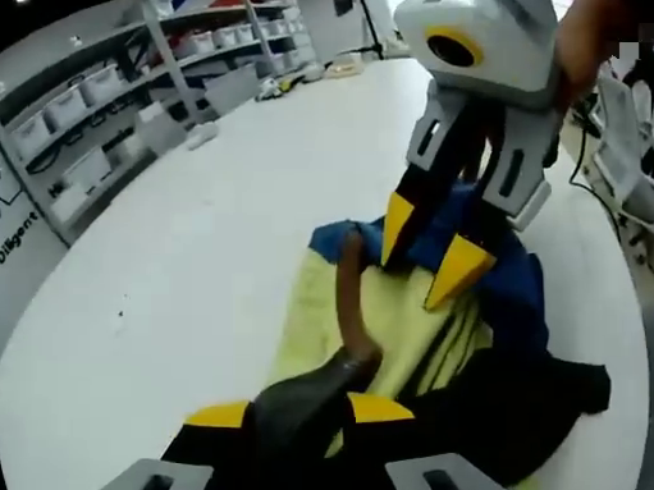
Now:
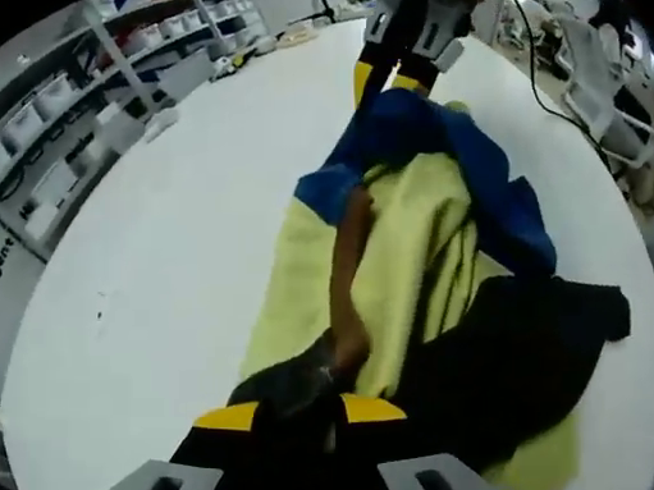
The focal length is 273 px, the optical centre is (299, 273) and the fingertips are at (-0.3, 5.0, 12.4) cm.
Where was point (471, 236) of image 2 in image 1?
[474, 308]
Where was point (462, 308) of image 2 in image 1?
[453, 372]
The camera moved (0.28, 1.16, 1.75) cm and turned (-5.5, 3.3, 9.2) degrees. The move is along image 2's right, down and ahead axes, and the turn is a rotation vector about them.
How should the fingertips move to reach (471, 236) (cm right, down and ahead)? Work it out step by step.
In image 1: (474, 308)
Lens distortion: too large to triangulate
Depth ≈ 14.3 cm
Right of the camera ≈ 10.6 cm
Down from the camera ≈ -2.3 cm
From the fingertips = (right, down, depth) − fingertips = (10.6, -2.3, 14.3) − (-0.3, 5.0, 12.4) = (10.9, -7.3, 1.9) cm
Between the fingers? no
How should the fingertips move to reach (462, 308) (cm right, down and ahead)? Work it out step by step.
In image 1: (453, 372)
Lens distortion: too large to triangulate
Depth ≈ 13.2 cm
Right of the camera ≈ 9.1 cm
Down from the camera ≈ 2.0 cm
From the fingertips = (right, down, depth) − fingertips = (9.1, 2.0, 13.2) − (-0.3, 5.0, 12.4) = (9.4, -3.0, 0.8) cm
Between the fingers? no
